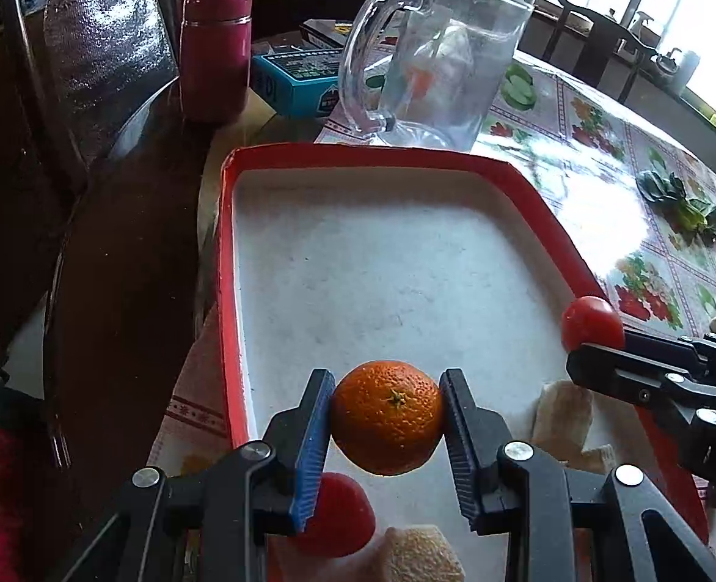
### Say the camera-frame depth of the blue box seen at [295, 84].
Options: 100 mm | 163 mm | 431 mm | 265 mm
265 mm

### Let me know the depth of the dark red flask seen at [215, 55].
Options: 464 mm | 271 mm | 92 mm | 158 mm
271 mm

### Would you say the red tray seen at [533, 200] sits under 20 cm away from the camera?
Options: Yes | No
No

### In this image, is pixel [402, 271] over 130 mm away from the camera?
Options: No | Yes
Yes

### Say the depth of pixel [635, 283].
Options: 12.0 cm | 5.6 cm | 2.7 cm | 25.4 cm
25.4 cm

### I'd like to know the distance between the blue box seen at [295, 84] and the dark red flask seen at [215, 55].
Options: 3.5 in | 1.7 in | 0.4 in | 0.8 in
3.5 in

